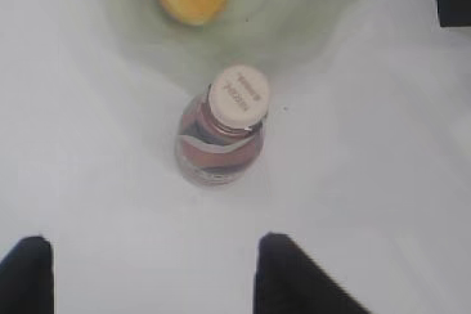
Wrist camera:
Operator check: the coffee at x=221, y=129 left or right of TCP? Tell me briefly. Right, that's it.
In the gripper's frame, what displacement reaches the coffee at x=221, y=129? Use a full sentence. It's 4.0 cm to the right, 6.0 cm down and 22.1 cm forward in the gripper's frame.
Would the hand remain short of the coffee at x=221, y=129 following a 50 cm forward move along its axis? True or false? False
